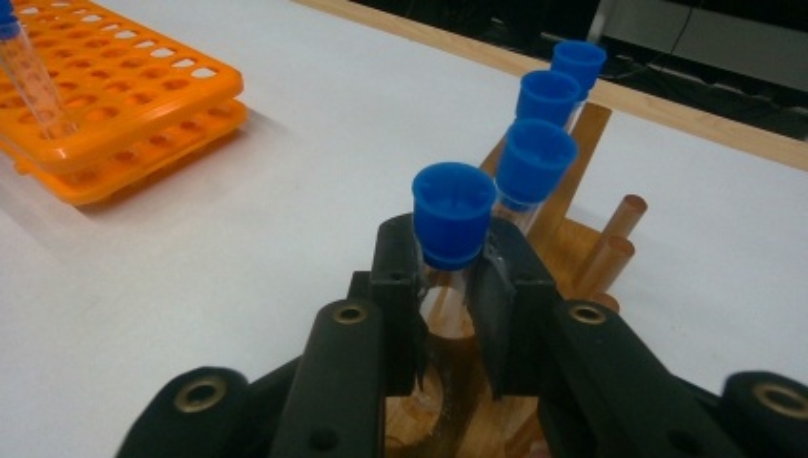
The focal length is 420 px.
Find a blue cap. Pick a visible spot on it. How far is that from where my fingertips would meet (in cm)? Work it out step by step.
Where the fingertips would meet: pixel (436, 252), depth ≈ 11.2 cm
Blue cap: pixel (452, 186), depth ≈ 7.9 cm
Ahead = object depth - fingertip depth = 7.9 - 11.2 = -3.3 cm
Right of the fingertips ≈ 0.1 cm
Down from the fingertips ≈ -1.5 cm
Total distance = √(ahead² + right² + down²) = √((-3.3)² + 0.1² + (-1.5)²) = 3.6 cm
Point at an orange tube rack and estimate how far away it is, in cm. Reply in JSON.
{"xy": [147, 92], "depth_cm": 24.8}
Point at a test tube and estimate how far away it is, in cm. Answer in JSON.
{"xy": [21, 62], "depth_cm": 18.8}
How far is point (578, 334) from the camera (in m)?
0.064
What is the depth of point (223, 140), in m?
0.298
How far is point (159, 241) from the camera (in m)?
0.230
